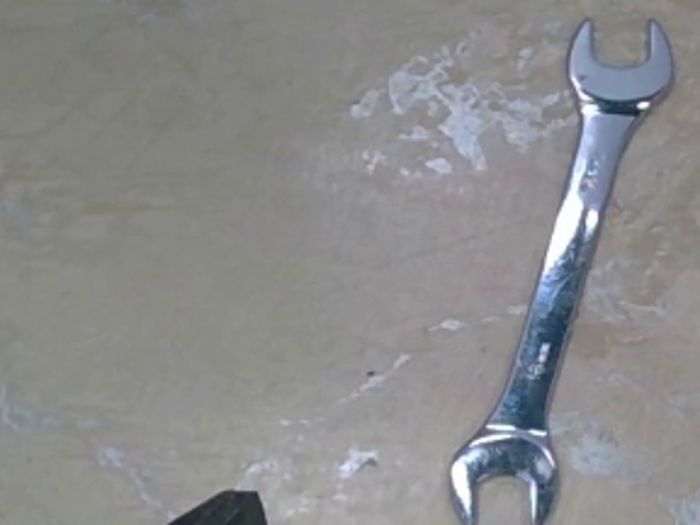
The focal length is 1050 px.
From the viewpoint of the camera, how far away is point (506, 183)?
33.7 centimetres

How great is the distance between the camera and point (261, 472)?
328 mm

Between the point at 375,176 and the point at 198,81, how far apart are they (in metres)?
0.07

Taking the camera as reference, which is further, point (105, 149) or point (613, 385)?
point (105, 149)

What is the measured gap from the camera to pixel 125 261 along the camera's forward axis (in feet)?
1.16

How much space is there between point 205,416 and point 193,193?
0.239 ft

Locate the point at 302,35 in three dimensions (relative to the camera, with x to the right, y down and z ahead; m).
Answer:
(-0.014, -0.075, 0.362)

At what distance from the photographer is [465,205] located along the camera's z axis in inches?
13.31

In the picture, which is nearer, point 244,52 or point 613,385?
point 613,385

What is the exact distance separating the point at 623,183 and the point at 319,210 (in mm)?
98

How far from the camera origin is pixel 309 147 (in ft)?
1.15

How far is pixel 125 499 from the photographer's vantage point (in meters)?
0.33

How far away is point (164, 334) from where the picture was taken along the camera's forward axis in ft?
1.13

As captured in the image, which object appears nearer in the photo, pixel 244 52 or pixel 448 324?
pixel 448 324

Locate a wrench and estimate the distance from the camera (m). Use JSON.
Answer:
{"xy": [565, 278], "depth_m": 0.326}

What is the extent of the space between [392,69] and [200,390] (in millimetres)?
121

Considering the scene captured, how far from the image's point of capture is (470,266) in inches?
13.10

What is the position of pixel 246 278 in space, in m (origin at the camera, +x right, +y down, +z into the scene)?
(-0.031, 0.005, 0.344)
